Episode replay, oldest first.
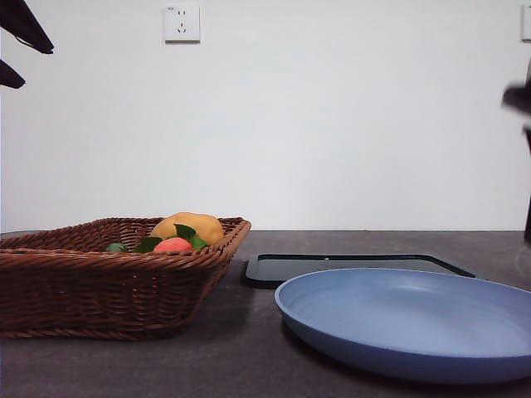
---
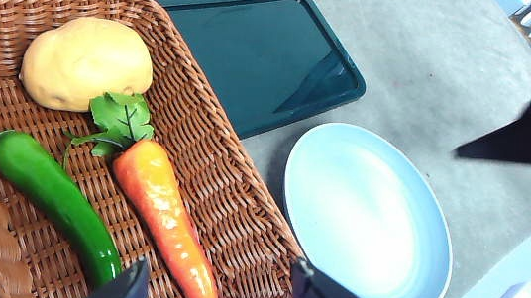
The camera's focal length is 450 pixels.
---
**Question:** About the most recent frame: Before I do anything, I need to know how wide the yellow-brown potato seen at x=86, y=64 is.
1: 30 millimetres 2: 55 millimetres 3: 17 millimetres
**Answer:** 2

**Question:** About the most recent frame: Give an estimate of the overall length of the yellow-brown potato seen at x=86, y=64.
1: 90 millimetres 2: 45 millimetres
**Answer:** 1

